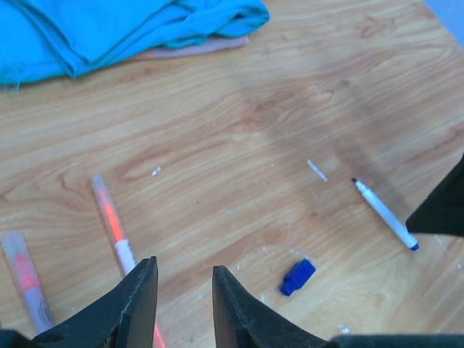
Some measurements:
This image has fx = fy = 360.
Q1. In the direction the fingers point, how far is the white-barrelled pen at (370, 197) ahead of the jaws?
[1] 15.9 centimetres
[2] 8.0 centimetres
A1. [1] 15.9 centimetres

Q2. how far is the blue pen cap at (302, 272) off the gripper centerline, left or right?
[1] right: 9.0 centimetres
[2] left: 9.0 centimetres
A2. [1] right: 9.0 centimetres

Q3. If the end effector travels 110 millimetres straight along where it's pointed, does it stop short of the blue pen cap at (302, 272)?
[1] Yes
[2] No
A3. [2] No

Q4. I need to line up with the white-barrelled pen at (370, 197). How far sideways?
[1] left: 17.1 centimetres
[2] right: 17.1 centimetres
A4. [2] right: 17.1 centimetres

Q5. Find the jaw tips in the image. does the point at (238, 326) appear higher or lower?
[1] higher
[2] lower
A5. [2] lower

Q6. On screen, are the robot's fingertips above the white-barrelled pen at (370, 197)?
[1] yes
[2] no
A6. [2] no

